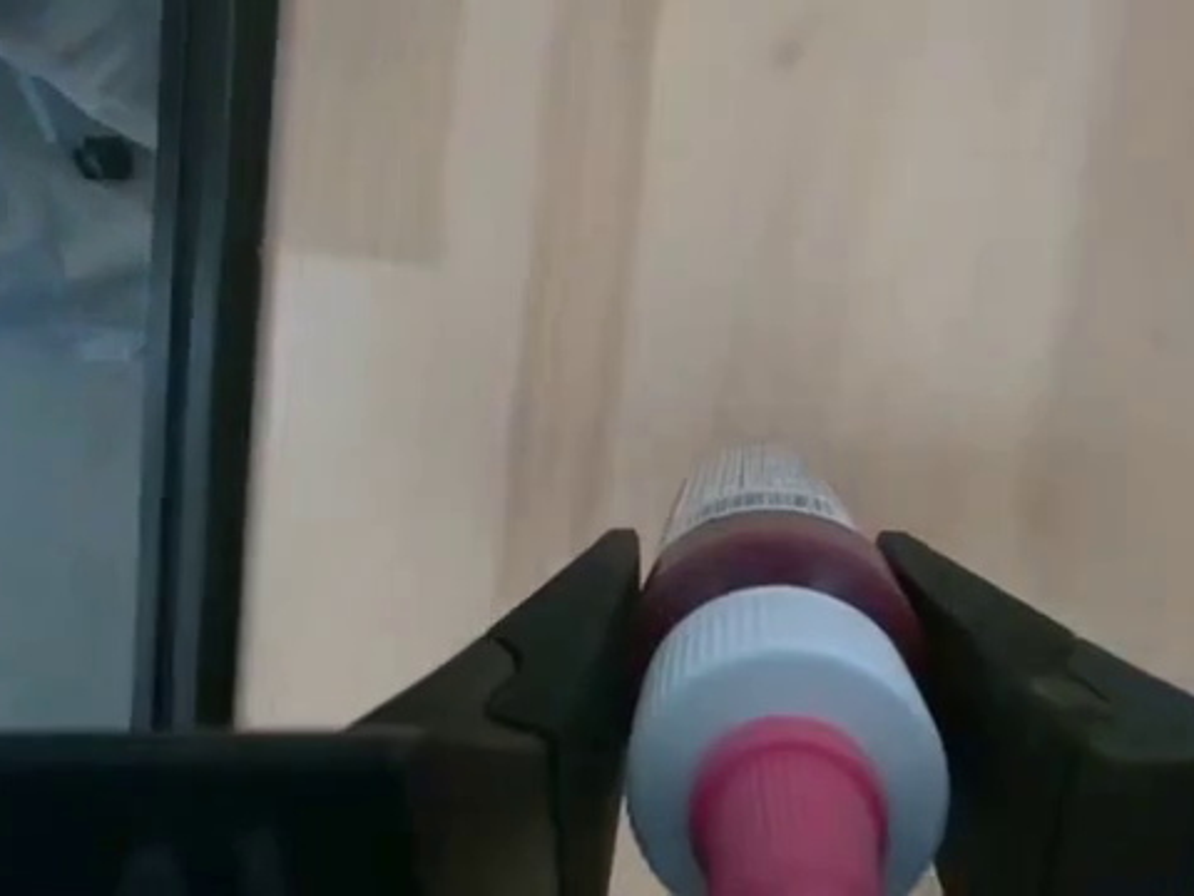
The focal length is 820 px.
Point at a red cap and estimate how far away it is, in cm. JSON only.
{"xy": [784, 817], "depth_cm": 5.9}
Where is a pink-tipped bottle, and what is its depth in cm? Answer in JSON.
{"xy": [784, 747], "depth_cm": 6.4}
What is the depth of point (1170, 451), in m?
0.166
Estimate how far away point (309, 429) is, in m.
0.200
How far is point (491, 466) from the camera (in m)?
0.192
